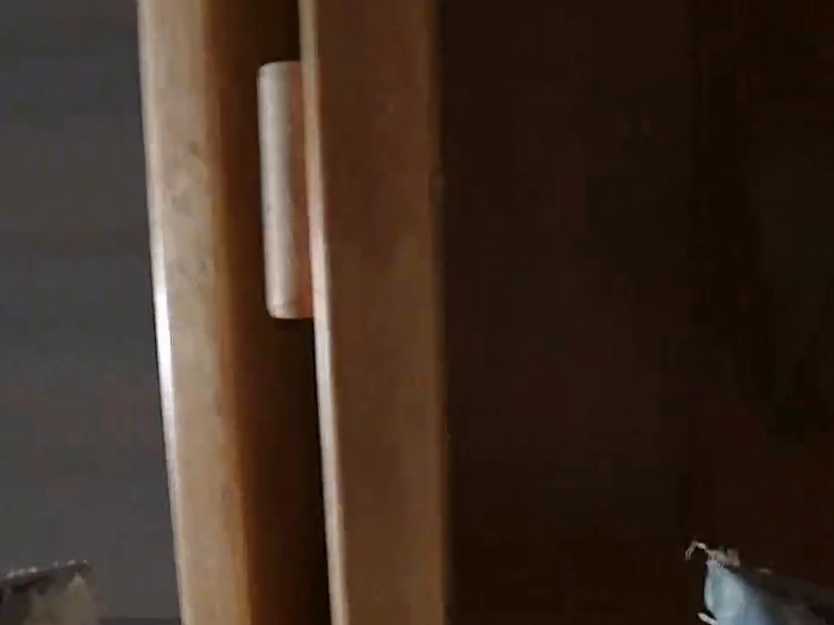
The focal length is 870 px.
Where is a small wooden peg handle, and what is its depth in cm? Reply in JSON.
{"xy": [281, 189], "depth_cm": 13.8}
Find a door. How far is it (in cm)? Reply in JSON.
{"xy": [365, 327], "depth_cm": 13.1}
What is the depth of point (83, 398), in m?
0.995
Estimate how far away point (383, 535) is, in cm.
13.6
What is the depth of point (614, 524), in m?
0.467
